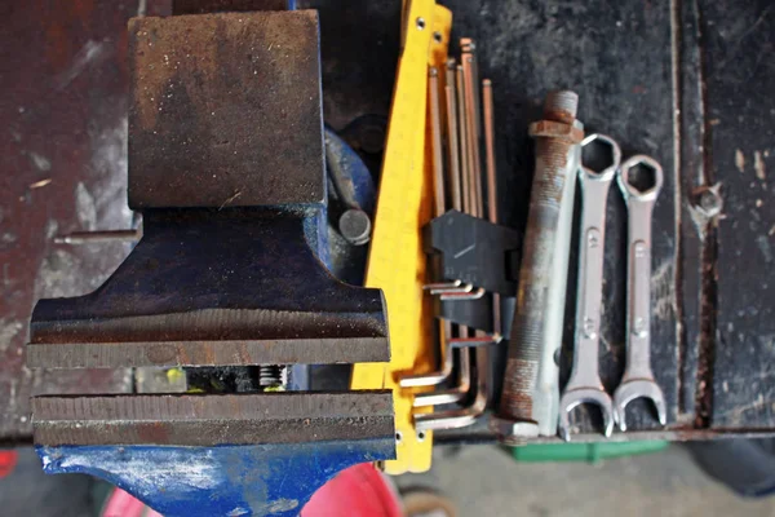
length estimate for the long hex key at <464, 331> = 6.9 inches.
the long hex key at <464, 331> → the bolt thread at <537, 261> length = 2.1 inches.
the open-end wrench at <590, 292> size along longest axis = 6.4 inches.
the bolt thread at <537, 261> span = 6.7 inches.
